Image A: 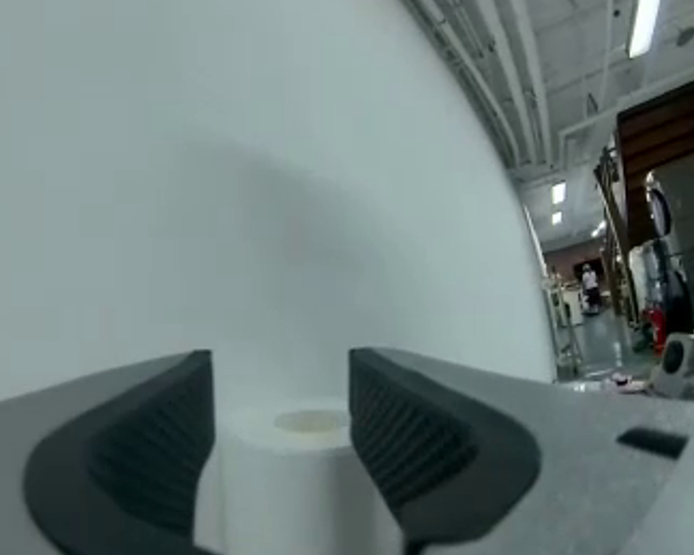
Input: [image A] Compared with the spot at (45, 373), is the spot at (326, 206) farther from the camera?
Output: Yes.
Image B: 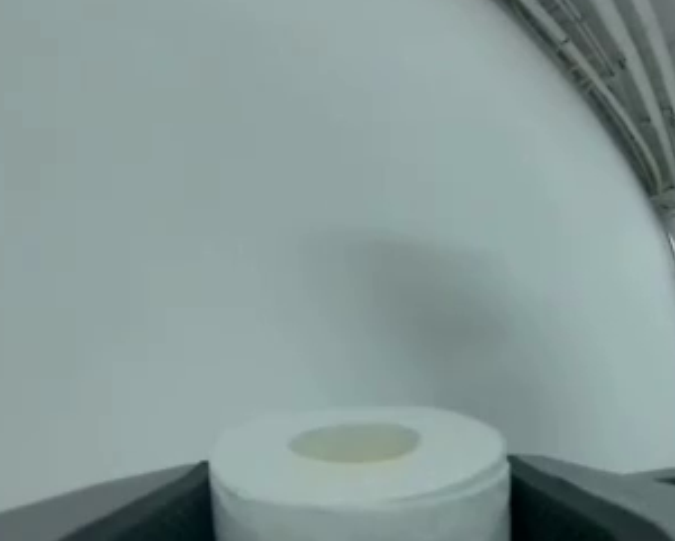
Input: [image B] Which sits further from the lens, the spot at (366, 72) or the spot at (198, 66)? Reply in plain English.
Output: The more distant is the spot at (366, 72).
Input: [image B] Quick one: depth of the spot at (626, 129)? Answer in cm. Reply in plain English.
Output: Roughly 179.2 cm.
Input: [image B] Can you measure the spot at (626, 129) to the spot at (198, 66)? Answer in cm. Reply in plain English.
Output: Estimated: 273.1 cm.
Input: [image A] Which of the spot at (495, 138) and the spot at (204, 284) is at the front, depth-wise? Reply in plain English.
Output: The nearer one is the spot at (204, 284).
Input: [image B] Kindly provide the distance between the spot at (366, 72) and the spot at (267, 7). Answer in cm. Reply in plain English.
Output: 11.0 cm
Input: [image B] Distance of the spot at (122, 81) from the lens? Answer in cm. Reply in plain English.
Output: 17.6 cm.
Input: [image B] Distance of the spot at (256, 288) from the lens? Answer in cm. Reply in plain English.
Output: About 17.8 cm.
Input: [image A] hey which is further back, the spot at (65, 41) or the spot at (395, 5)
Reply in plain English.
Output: The spot at (395, 5) is the farther one.
